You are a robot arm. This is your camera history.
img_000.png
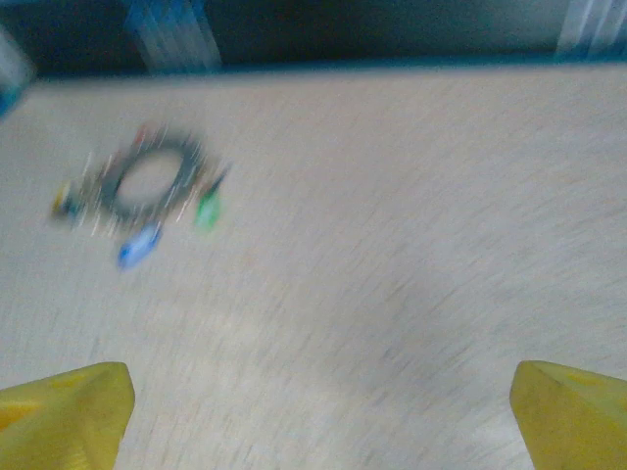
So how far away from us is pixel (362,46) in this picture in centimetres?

around 53.8 cm

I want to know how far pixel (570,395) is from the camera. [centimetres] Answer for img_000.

around 7.3 cm

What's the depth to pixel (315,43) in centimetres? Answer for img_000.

around 55.2 cm

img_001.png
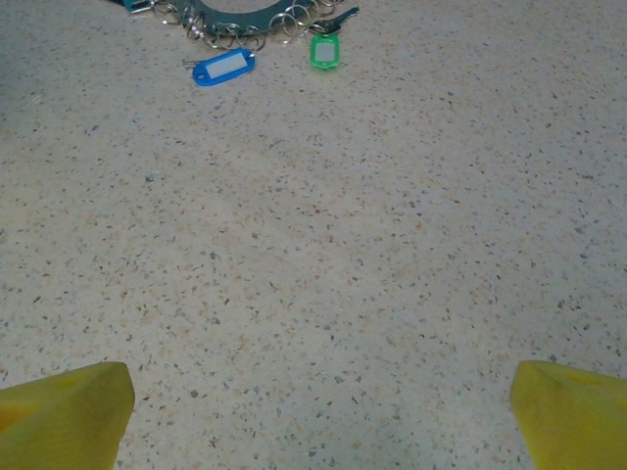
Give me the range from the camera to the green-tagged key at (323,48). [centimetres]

around 30.1 cm

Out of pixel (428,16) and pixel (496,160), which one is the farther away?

pixel (428,16)

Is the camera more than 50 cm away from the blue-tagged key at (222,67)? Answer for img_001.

no

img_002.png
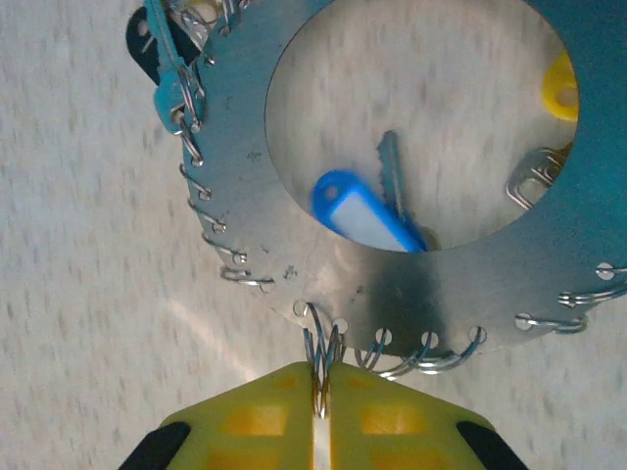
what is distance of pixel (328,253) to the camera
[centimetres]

around 11.0 cm

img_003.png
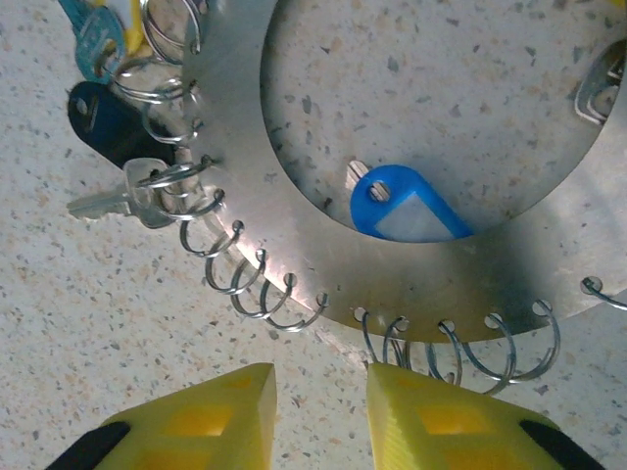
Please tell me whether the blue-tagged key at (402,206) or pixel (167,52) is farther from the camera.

pixel (167,52)

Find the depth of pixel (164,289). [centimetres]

around 14.0 cm

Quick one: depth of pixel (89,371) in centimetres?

around 15.9 cm

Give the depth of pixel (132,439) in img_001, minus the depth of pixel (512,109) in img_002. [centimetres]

5.5 cm

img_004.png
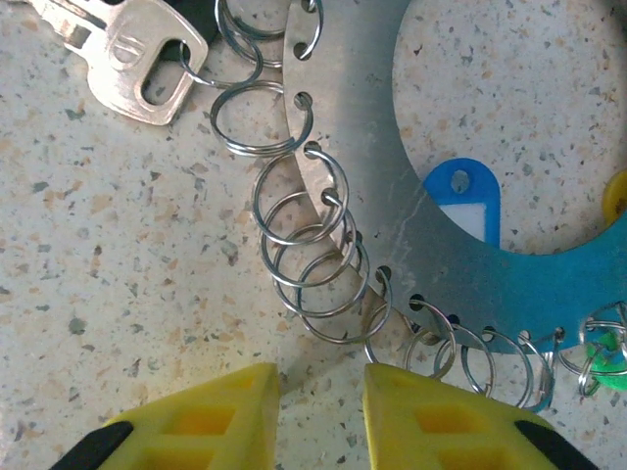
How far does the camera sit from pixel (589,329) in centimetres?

around 11.7 cm

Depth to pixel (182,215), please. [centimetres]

around 8.8 cm

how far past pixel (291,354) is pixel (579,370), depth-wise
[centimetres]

around 2.5 cm

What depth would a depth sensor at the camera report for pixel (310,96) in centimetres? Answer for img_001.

around 28.0 cm

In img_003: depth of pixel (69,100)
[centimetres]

around 13.3 cm

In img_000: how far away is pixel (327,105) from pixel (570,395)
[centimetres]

around 46.5 cm

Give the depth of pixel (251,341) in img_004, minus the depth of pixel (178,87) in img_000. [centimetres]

-50.4 cm

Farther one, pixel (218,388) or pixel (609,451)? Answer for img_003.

pixel (609,451)

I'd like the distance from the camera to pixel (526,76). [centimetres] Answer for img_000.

around 45.1 cm

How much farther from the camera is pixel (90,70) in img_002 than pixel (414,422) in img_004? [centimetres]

9.1 cm

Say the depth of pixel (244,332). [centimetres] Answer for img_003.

around 13.2 cm

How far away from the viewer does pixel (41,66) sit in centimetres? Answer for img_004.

around 7.9 cm

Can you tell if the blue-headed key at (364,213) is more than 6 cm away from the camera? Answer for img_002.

yes

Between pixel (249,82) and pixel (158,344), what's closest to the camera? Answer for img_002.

pixel (249,82)

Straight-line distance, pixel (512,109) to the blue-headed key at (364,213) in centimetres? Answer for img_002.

around 5.8 cm

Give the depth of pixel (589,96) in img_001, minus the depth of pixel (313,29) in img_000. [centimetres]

-25.4 cm

